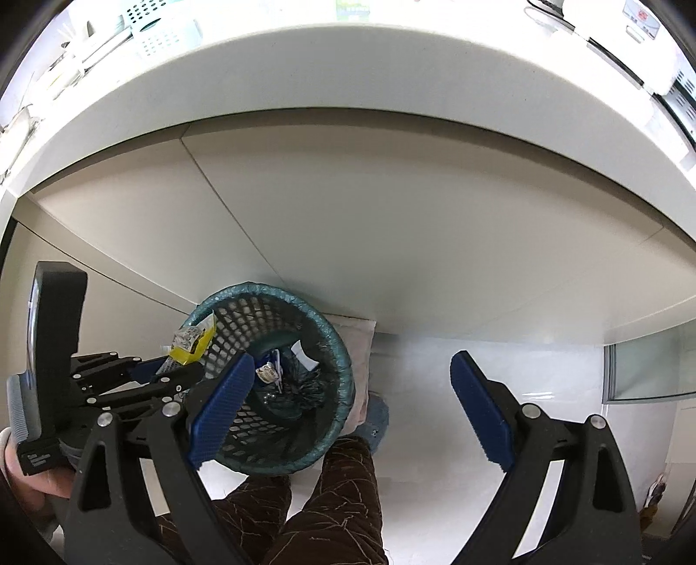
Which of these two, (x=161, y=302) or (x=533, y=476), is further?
(x=161, y=302)

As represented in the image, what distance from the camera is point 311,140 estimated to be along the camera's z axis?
0.129 m

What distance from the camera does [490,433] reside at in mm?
68

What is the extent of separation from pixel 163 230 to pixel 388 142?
0.286m

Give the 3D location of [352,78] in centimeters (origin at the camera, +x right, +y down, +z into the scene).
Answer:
(-0.1, -7.3, 7.6)

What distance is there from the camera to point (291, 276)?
1.197 feet

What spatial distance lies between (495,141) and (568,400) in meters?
1.090

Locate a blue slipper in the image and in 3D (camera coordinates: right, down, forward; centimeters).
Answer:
[376, 417], at (6.3, 39.6, 72.2)

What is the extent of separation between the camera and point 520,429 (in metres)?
0.061

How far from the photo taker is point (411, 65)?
0.222ft

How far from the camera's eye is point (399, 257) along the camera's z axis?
10.18 inches

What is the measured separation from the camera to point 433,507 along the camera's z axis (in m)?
0.657

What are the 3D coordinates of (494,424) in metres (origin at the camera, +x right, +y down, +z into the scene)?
(0.044, 0.044, 0.067)

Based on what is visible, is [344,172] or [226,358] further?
[226,358]

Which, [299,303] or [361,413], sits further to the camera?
[361,413]

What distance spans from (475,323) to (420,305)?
0.164 m

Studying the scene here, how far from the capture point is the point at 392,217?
19.3 cm

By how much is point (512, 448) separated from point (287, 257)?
284 mm
